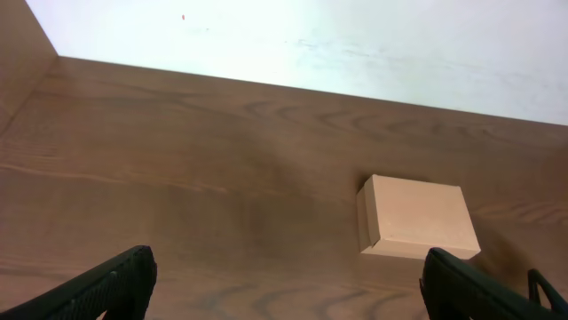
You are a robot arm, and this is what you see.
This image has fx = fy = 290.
- the box at (413, 216) camera range: 54.3 cm
- pixel (95, 192) z distance from camera: 59.5 cm
- real distance pixel (95, 192) to the box at (413, 216): 64.1 cm
